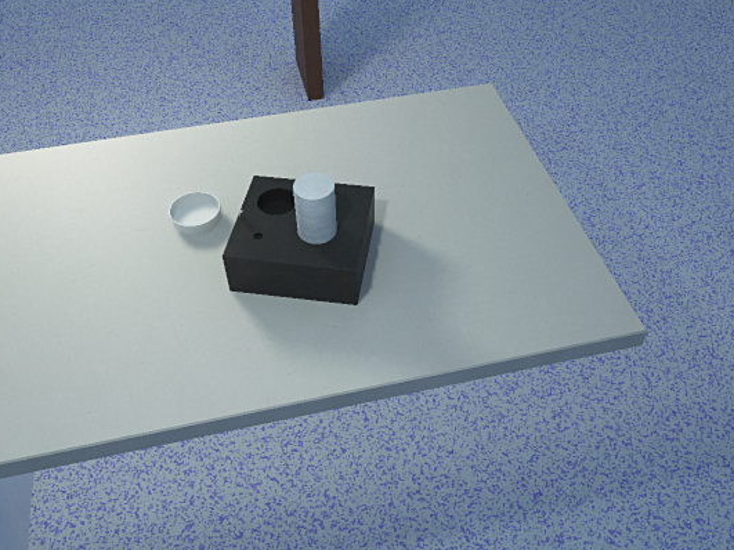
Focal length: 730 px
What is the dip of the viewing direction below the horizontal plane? 48°
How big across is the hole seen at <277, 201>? 0.05 m
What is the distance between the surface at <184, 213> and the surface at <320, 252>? 0.23 m
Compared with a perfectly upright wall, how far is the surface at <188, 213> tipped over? 89°
